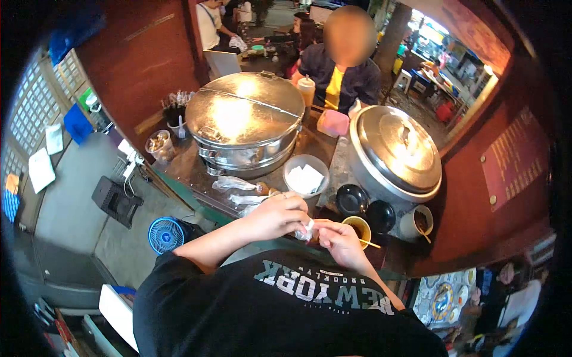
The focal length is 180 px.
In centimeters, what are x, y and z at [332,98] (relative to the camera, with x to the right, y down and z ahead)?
(25.5, -47.5, 87.4)

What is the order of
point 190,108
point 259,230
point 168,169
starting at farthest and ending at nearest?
point 168,169
point 190,108
point 259,230

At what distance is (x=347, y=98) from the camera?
33.58 inches

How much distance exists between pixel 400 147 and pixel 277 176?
1.450 ft

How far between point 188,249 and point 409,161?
0.65 metres

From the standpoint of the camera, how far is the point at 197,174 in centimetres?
63.7

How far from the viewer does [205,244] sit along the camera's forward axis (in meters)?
0.31

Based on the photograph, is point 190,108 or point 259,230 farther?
point 190,108

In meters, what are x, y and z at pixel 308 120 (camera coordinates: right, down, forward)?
(0.110, -0.301, 0.780)

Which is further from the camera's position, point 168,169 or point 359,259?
point 168,169

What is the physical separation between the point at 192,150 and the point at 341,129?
2.090 feet

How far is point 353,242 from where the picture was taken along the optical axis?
0.33m

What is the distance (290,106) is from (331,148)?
27.0 cm

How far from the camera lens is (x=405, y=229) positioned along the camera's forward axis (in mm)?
571

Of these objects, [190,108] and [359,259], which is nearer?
[359,259]

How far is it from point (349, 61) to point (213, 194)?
2.817 feet

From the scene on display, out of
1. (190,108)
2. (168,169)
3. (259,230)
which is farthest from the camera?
(168,169)

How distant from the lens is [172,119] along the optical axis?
2.048 feet

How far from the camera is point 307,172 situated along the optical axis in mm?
1233

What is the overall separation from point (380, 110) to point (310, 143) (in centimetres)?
31.7

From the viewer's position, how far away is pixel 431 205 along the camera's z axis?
1.822ft

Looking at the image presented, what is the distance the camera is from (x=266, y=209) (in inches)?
12.83

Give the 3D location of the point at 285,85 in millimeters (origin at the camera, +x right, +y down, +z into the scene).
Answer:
(4, -364, 585)
